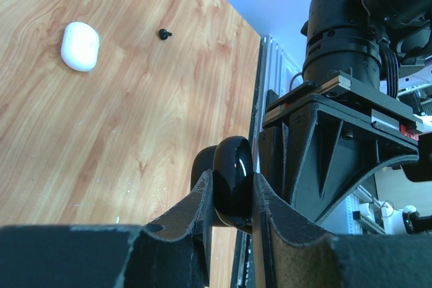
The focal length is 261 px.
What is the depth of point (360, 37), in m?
0.187
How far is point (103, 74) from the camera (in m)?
0.358
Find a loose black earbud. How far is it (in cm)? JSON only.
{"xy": [165, 33], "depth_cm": 45.5}
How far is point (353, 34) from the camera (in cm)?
18.7
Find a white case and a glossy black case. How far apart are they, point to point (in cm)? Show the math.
White case: at (80, 46), depth ≈ 31.9 cm
Glossy black case: at (233, 171), depth ≈ 13.9 cm
Difference across the image ≈ 23.7 cm
Depth difference = 31.9 - 13.9 = 18.0 cm
Straight-line distance = √(difference across the image² + depth difference²) = √(23.7² + 18.0²) = 29.8 cm
